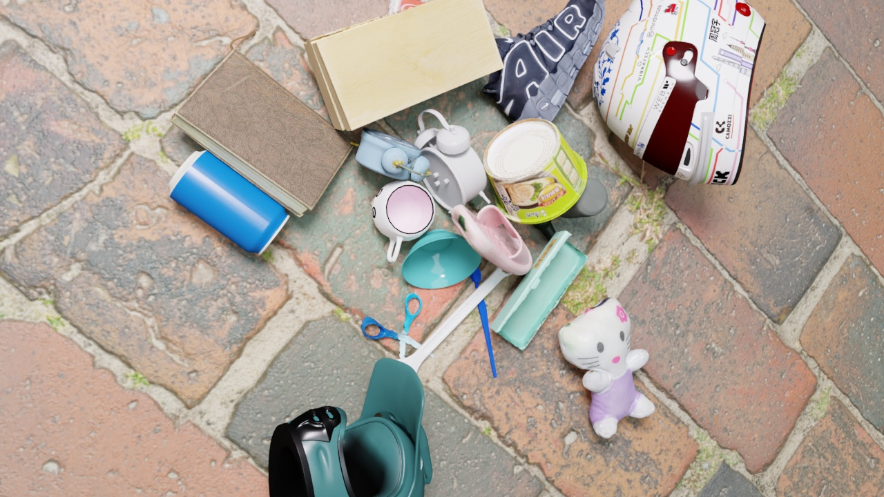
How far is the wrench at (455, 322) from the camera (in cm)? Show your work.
Edge pixels: (407, 365), (506, 272)
Actual size across the view ~ 20.9 cm
Size in pixels = sqrt((506 - 407)**2 + (365 - 272)**2) = 136 px
Focal length ~ 630 px
Depth = focal length * actual size / size in pixels = 630 * 20.9 / 136 = 96.8 cm
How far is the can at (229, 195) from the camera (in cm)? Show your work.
Edge pixels: (180, 167), (275, 238)
Actual size across the view ~ 16.0 cm
Size in pixels = sqrt((275 - 180)**2 + (238 - 167)**2) = 119 px
Depth = focal length * actual size / size in pixels = 630 * 16.0 / 119 = 84.7 cm
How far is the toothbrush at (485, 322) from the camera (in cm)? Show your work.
Edge pixels: (477, 267), (494, 378)
Actual size across the view ~ 17.7 cm
Size in pixels = sqrt((494 - 477)**2 + (378 - 267)**2) = 112 px
Depth = focal length * actual size / size in pixels = 630 * 17.7 / 112 = 99.6 cm
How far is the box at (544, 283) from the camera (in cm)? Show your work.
Edge pixels: (571, 234), (500, 335)
Actual size across the view ~ 19.1 cm
Size in pixels = sqrt((571 - 500)**2 + (335 - 234)**2) = 123 px
Depth = focal length * actual size / size in pixels = 630 * 19.1 / 123 = 97.8 cm
